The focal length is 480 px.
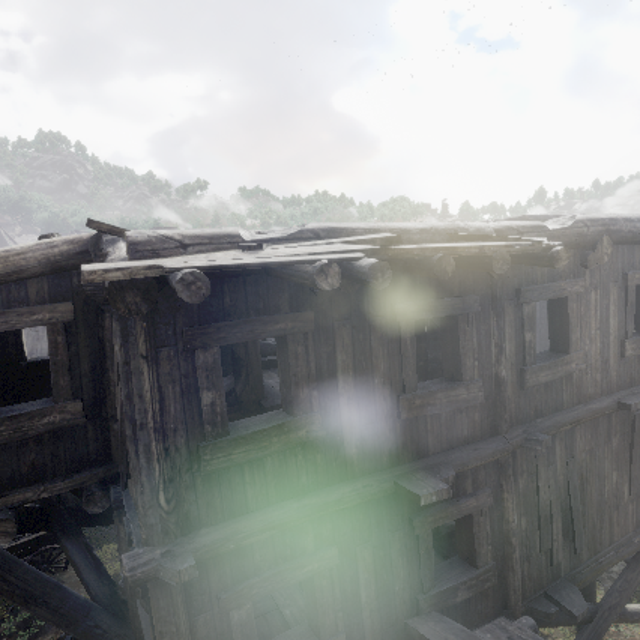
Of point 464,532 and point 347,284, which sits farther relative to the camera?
point 464,532

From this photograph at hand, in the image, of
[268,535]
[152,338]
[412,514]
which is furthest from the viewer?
[412,514]

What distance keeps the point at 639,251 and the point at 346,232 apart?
18.1 ft

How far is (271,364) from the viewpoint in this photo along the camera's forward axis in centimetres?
1237

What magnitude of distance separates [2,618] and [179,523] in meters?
11.1

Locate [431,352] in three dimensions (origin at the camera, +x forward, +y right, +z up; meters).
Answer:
(11.61, 2.80, -0.82)

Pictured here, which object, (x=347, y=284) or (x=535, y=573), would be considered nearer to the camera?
(x=347, y=284)

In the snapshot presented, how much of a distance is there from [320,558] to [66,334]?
4.18 metres

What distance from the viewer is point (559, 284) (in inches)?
265

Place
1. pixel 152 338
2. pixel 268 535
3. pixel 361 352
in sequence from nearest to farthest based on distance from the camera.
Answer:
pixel 152 338, pixel 268 535, pixel 361 352

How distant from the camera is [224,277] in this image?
4934 millimetres

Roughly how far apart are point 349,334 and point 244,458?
176 centimetres

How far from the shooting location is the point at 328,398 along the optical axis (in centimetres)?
543

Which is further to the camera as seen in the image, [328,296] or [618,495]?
[618,495]

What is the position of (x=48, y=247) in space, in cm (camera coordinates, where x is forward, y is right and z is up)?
(635, -321, 84)

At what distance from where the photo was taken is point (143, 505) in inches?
184

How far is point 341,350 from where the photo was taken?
18.0 feet

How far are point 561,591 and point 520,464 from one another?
232cm

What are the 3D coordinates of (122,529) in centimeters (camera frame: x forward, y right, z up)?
(671, -263, -286)

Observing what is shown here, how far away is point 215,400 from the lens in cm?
488

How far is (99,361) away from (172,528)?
279cm

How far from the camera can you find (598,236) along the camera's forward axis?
7010mm

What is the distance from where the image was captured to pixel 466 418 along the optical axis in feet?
20.6
